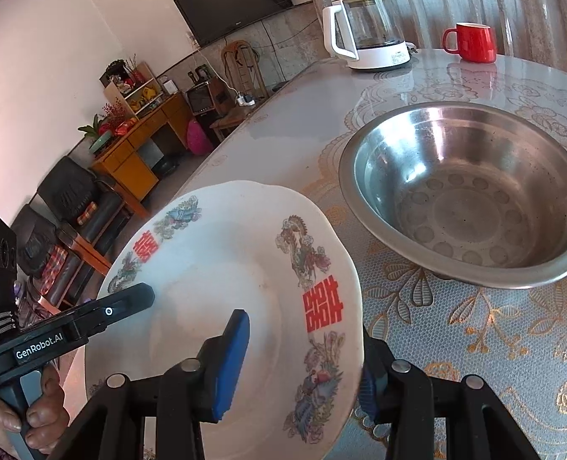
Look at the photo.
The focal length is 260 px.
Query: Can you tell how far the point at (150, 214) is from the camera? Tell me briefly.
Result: Seen from the camera, the point at (150, 214) lies at a depth of 224.8 cm.
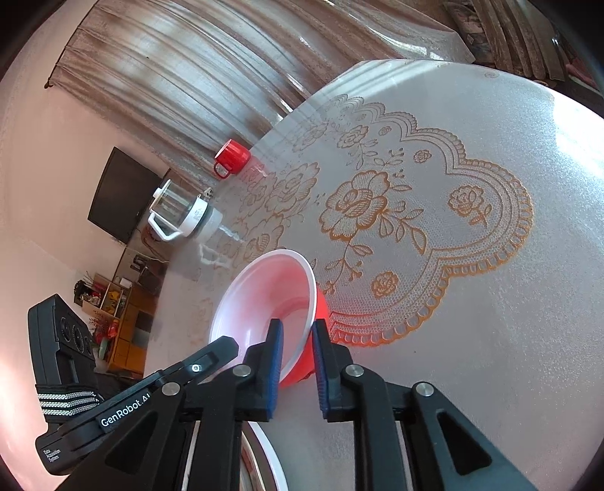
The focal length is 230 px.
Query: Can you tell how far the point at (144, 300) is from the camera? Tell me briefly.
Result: Seen from the camera, the point at (144, 300) lies at a depth of 254.9 cm.
